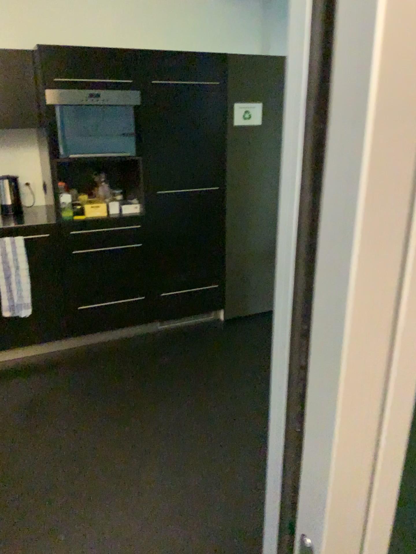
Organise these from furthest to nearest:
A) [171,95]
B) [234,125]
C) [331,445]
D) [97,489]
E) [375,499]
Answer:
[234,125] > [171,95] > [97,489] > [375,499] > [331,445]

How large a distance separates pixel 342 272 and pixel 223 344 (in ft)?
9.62

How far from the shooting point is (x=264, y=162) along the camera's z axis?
3320mm

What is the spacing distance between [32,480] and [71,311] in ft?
4.04

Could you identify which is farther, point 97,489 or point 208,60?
point 208,60

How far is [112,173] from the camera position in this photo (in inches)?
134

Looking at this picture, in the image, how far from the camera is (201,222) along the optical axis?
3.25 metres

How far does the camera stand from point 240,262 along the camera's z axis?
11.4ft

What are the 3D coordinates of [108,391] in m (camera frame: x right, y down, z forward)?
(-0.57, 0.70, 2.68)

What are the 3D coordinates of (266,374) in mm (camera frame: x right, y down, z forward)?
(363, 632, 2820)

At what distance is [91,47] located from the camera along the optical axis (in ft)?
8.92

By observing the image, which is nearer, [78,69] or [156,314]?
[78,69]

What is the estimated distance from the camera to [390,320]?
0.39 metres

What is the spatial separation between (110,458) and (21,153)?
2.15 meters

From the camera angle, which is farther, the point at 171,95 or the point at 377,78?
the point at 171,95

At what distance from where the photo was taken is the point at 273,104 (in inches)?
128

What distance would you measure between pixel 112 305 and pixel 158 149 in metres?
1.09

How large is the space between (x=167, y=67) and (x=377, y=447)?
9.25 ft

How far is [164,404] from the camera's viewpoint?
8.38 ft

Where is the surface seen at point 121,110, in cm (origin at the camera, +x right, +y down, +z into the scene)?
(-52, -98, 281)

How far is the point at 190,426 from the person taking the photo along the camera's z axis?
93.5 inches

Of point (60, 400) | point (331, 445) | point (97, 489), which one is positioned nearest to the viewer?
point (331, 445)

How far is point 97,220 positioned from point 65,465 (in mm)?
1473
